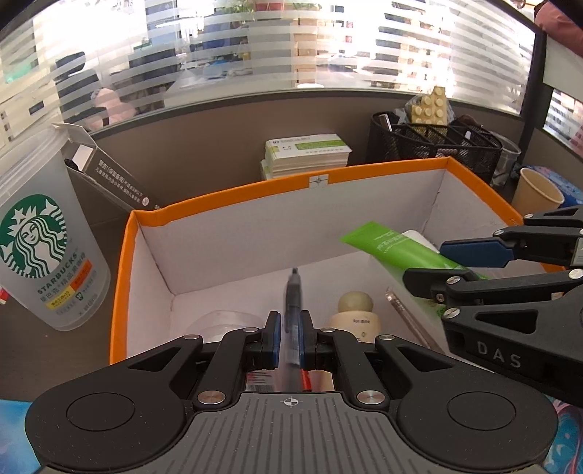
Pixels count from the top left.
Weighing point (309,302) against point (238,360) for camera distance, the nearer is point (238,360).
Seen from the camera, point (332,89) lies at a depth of 29.5 cm.
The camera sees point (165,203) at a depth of 34.4 cm.
